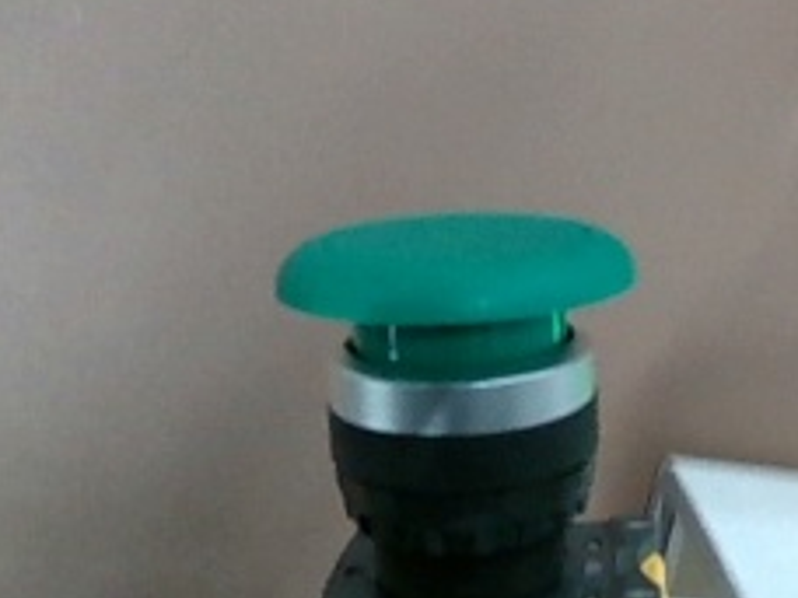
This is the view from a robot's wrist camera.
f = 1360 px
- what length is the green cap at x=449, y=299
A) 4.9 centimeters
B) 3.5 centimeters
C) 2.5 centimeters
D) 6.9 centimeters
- B
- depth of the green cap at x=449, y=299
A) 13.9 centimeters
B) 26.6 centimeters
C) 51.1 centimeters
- A
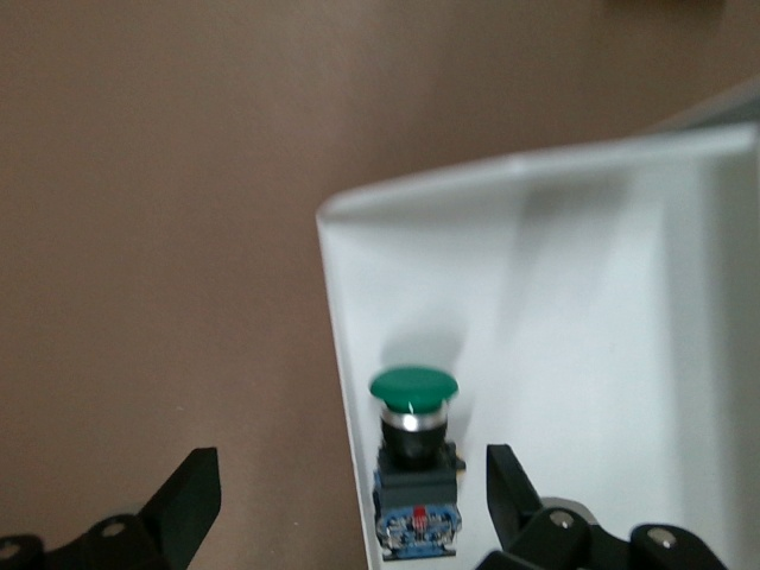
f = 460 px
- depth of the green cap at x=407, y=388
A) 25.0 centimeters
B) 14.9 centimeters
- A
